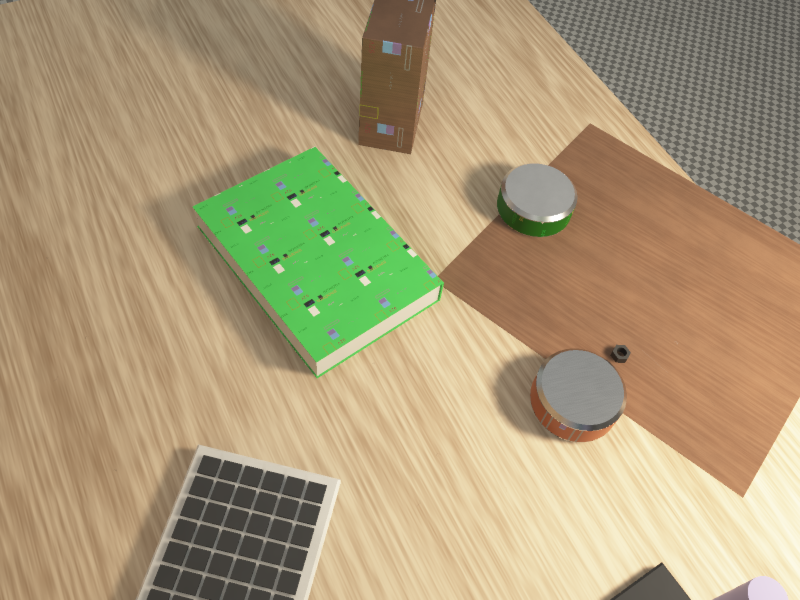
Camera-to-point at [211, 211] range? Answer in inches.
roughly 30.7 inches
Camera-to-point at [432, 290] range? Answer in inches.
roughly 29.6 inches
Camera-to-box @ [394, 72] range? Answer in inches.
roughly 31.2 inches
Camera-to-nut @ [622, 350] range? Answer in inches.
roughly 29.8 inches
